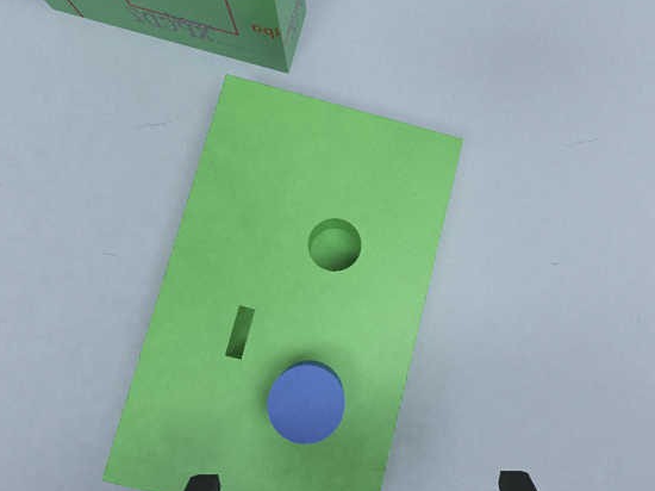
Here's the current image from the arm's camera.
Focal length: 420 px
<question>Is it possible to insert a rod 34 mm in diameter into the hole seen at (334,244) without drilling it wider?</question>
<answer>No.</answer>
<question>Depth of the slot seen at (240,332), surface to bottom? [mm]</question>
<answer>11</answer>
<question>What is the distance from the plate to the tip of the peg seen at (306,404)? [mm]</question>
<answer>14</answer>
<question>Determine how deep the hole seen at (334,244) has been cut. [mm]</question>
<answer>19</answer>
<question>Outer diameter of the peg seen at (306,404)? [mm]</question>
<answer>24</answer>
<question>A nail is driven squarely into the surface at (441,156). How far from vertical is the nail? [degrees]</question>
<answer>0</answer>
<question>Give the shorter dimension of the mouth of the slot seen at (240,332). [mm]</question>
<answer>6</answer>
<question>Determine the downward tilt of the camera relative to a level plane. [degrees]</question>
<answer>81</answer>
